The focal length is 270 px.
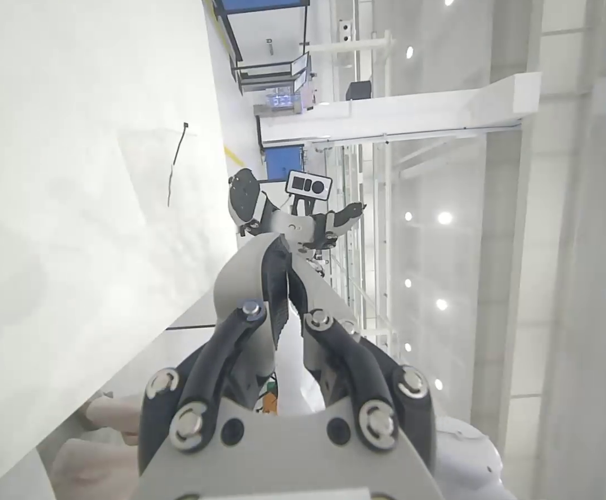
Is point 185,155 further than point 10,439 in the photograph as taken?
Yes

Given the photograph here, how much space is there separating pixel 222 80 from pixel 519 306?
13.130 feet

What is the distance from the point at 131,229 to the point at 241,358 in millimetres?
212

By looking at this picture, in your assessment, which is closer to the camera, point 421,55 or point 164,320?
point 164,320

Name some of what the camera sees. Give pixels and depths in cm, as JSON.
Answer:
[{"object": "thin black strip", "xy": [173, 166], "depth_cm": 32.6}]

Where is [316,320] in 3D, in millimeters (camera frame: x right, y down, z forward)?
(5, 24, 87)

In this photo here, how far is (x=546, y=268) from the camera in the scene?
2.82 m

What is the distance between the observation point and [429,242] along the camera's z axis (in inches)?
167.09

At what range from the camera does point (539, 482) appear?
288.9cm

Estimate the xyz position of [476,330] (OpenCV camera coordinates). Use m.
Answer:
(2.370, 1.094, 3.598)

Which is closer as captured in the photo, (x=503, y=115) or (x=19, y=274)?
(x=19, y=274)

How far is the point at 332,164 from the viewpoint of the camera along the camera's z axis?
552.3 centimetres

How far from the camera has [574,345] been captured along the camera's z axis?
8.519 ft

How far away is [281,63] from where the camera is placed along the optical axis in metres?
3.25

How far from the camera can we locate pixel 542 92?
2691 mm

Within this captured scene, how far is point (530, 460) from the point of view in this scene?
3.03 meters

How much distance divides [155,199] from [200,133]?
0.22 metres

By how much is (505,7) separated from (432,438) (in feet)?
15.81
